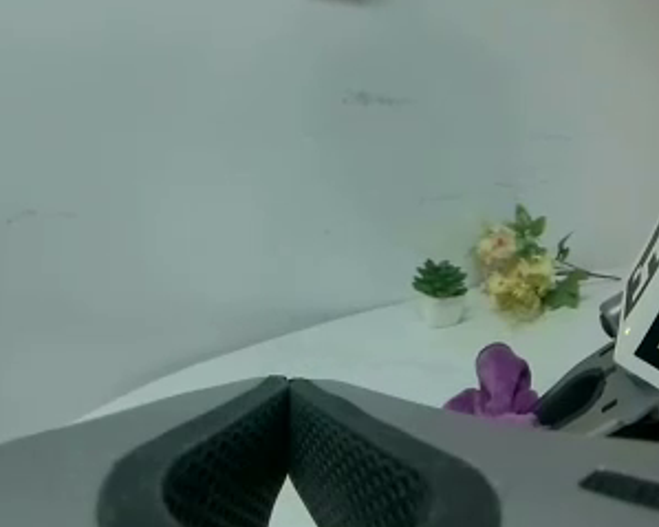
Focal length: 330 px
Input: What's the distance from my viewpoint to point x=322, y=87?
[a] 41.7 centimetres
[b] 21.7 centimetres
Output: a
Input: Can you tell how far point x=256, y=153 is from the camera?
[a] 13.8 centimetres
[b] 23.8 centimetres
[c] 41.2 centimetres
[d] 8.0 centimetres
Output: c
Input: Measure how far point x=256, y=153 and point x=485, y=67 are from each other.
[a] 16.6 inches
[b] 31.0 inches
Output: a
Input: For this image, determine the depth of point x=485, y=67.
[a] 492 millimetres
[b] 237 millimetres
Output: a
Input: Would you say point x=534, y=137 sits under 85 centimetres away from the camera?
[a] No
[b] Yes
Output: b
